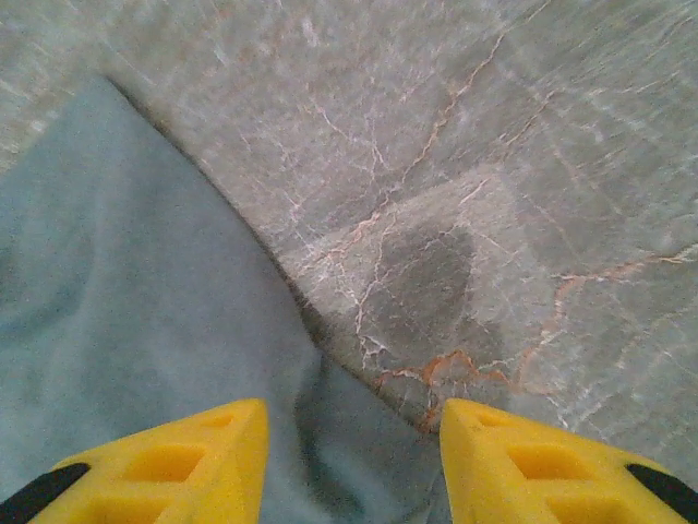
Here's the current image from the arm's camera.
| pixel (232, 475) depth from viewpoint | 7.0 centimetres |
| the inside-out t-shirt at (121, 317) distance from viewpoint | 15.4 centimetres |
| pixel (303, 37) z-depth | 14.4 centimetres |
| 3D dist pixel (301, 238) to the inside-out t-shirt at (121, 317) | 7.4 centimetres |
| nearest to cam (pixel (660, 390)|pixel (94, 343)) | Pixel (660, 390) |
